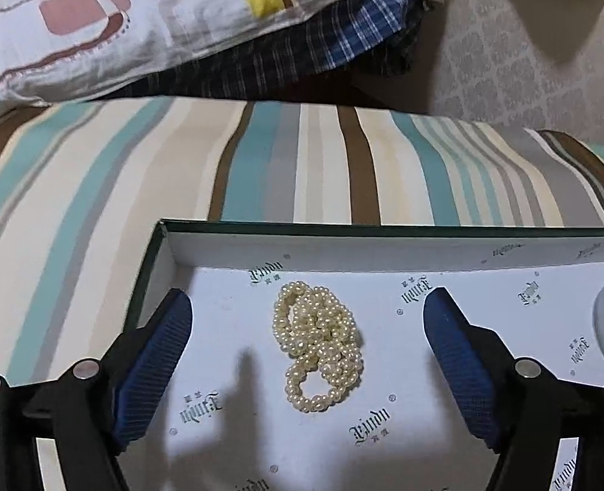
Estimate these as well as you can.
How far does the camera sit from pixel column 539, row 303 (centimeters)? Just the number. 17.8
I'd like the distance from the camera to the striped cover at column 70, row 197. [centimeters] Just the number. 20.4
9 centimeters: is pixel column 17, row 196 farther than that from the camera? yes
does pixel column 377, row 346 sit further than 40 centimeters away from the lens no
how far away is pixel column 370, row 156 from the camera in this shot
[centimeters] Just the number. 23.5
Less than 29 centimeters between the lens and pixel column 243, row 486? yes
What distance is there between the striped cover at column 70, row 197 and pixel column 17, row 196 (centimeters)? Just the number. 5.2
